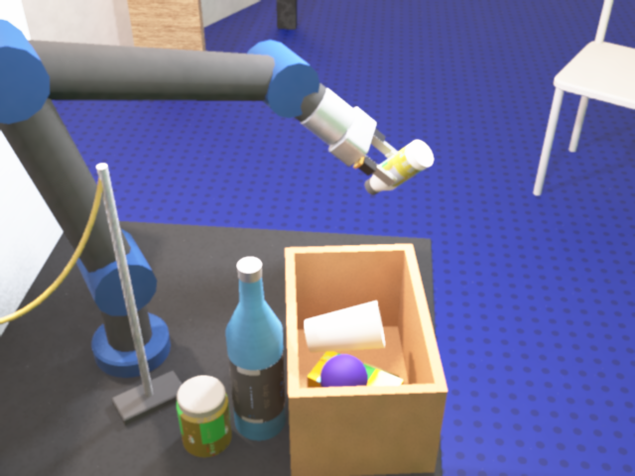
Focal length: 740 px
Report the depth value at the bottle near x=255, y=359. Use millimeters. Approx. 975 mm
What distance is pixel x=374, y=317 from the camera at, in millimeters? Approx. 1068 mm
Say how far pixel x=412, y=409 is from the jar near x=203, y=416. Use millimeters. Approx. 280 mm
